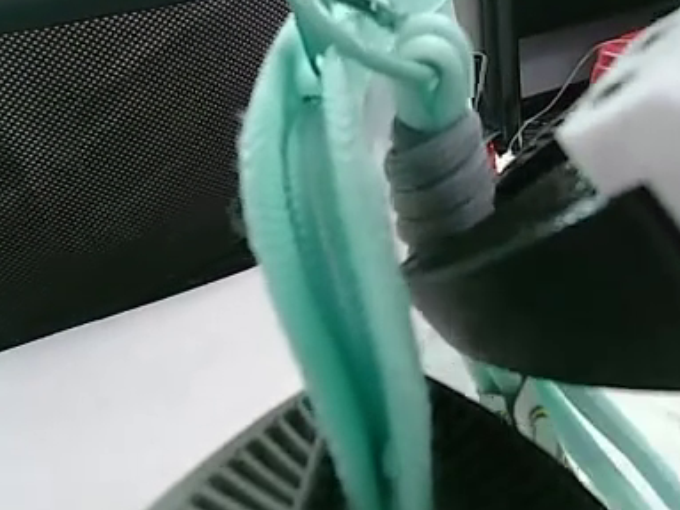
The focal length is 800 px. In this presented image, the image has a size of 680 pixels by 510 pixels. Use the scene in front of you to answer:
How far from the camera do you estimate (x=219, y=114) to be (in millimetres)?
616

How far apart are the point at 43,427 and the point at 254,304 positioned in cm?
12.1

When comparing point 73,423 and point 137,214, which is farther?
point 137,214

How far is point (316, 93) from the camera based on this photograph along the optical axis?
106 mm

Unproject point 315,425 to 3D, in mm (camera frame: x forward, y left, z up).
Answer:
(112, 3, -24)

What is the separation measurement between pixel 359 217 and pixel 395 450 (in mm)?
32

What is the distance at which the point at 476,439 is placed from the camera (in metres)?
0.111

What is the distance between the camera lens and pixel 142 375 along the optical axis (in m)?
0.433

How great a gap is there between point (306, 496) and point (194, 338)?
355 millimetres

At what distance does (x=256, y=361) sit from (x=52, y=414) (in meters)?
0.105

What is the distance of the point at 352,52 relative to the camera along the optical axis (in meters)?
0.106

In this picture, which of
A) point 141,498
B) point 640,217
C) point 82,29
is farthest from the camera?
point 82,29

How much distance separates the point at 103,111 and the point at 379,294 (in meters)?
0.509

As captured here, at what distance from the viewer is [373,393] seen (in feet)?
0.355

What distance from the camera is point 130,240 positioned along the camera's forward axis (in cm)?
64.2

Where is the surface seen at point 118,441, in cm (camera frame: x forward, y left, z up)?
(39.6, 10.4, -8.8)

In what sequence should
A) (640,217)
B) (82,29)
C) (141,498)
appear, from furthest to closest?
(82,29)
(141,498)
(640,217)

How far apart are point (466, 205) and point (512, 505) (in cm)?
4.7

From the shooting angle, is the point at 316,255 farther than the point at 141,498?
No

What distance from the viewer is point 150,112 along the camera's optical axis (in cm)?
58.8

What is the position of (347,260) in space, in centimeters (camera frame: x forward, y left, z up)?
(10.4, -0.1, -0.1)

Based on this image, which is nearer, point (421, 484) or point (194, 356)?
point (421, 484)

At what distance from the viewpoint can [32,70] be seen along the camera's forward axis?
1.771 feet
